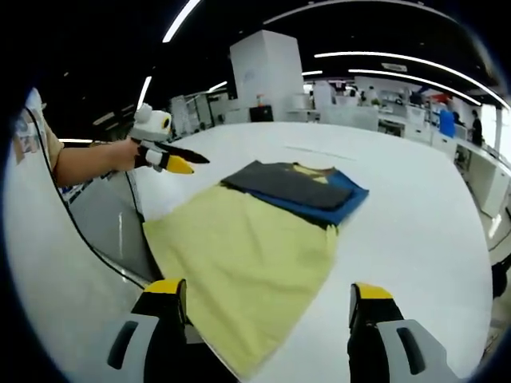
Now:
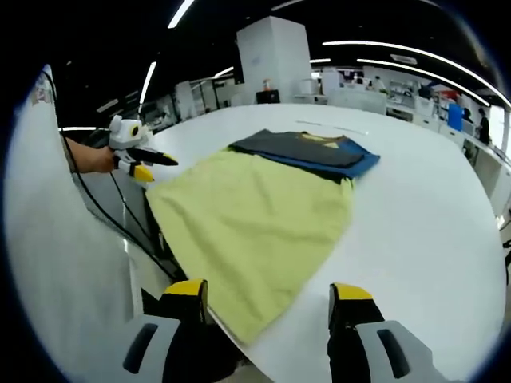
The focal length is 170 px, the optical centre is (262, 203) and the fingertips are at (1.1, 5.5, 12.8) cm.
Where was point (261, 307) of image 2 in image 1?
[252, 347]
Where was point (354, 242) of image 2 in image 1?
[334, 291]
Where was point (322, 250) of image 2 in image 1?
[304, 300]
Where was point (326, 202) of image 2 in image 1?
[311, 251]
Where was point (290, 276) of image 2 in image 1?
[276, 324]
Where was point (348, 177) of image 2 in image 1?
[334, 224]
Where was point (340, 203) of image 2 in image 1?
[324, 253]
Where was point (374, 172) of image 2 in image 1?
[361, 211]
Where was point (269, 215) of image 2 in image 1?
[259, 265]
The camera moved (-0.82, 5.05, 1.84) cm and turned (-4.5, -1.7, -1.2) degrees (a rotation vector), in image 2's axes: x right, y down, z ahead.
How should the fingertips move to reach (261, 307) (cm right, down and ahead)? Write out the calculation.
Match in image 1: (252, 347)
Lens distortion: too large to triangulate
Depth ≈ 11.2 cm
Right of the camera ≈ -0.1 cm
Down from the camera ≈ 7.9 cm
Offset = (right, down, depth) − fingertips = (-0.1, 7.9, 11.2) − (1.1, 5.5, 12.8) = (-1.2, 2.4, -1.6) cm
Is that point where the fingertips would close? no
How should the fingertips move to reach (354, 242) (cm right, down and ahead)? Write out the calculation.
Match in image 1: (334, 291)
Lens distortion: too large to triangulate
Depth ≈ 14.9 cm
Right of the camera ≈ 9.1 cm
Down from the camera ≈ 3.9 cm
Offset = (right, down, depth) − fingertips = (9.1, 3.9, 14.9) − (1.1, 5.5, 12.8) = (8.0, -1.6, 2.1) cm
Is that point where the fingertips would close? no
